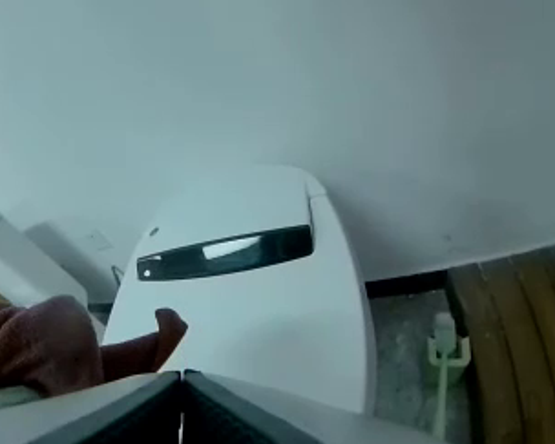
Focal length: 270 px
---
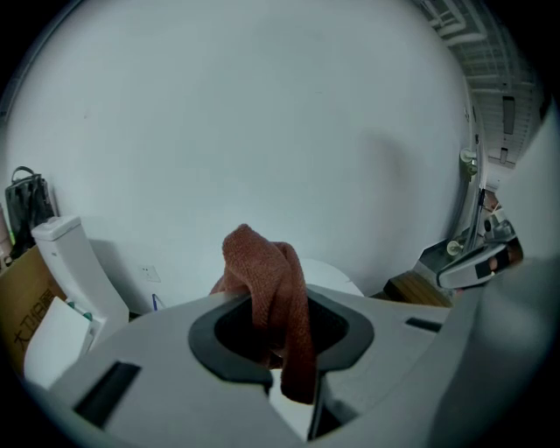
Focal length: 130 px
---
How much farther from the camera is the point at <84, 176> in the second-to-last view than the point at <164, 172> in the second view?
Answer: 28.6 cm
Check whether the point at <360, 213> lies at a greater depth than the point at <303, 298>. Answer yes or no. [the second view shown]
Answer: Yes
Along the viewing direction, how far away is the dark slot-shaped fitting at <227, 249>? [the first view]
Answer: 38.0 cm
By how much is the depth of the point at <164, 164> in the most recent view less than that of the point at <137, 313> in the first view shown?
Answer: 13.3 cm
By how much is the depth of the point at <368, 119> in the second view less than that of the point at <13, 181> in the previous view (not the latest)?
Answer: 24.2 cm
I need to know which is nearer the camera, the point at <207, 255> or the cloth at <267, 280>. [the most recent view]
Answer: The cloth at <267, 280>
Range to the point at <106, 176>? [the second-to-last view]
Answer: 54.3 cm
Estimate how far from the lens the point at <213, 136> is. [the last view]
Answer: 25.6 cm
